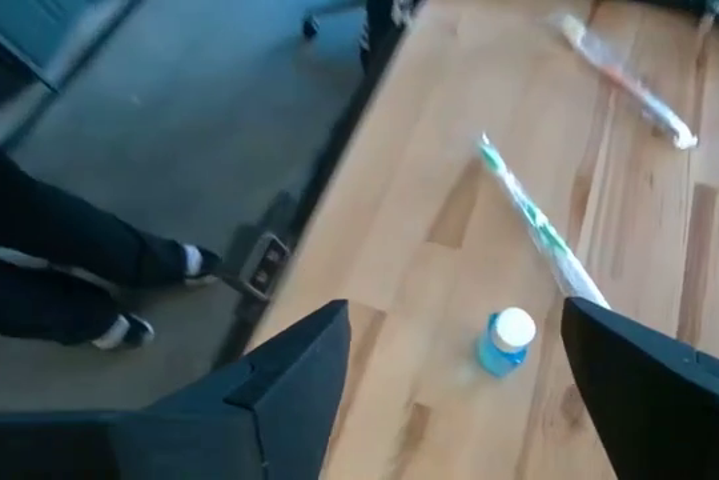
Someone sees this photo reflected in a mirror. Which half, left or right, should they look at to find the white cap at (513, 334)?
left

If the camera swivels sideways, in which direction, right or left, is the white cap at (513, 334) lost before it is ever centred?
left

